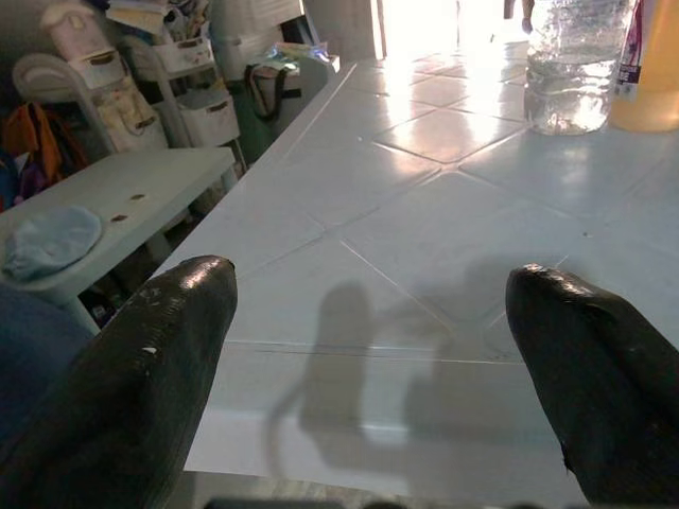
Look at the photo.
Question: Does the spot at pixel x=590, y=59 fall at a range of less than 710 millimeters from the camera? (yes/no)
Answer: yes

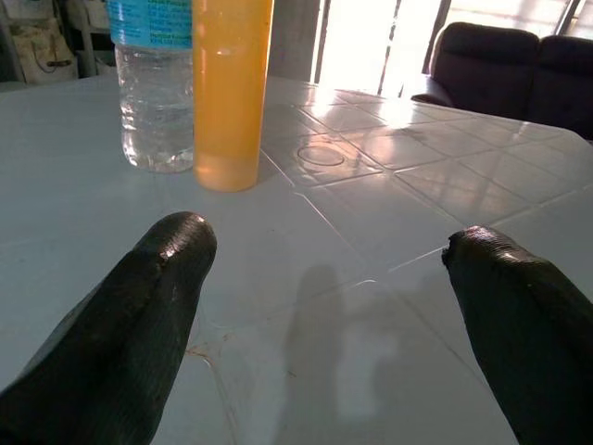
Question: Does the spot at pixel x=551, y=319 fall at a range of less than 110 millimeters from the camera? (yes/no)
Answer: yes

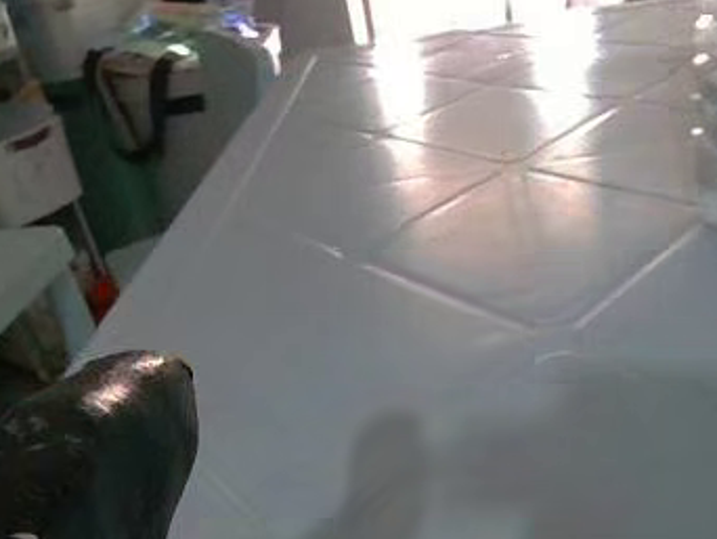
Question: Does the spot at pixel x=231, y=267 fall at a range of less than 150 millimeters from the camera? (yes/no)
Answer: no

